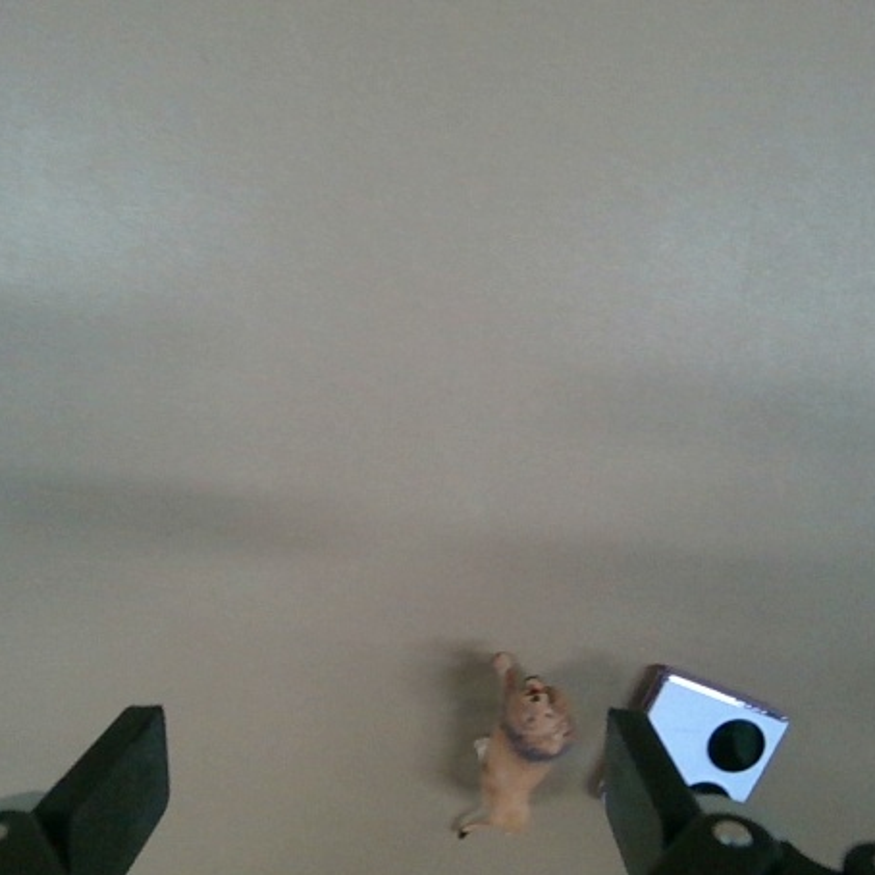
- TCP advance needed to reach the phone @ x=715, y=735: 221 mm
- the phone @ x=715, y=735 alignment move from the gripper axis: right by 159 mm and down by 97 mm
